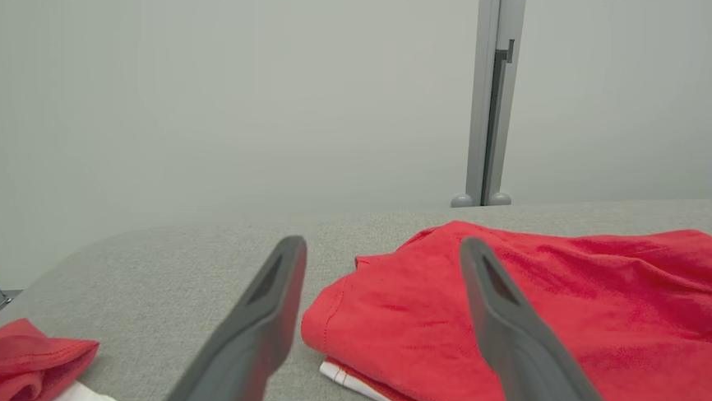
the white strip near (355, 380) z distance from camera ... 227 mm.
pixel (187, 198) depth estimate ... 747 mm.
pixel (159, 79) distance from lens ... 654 mm.
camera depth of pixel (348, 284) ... 257 mm.
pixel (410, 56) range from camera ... 619 mm.
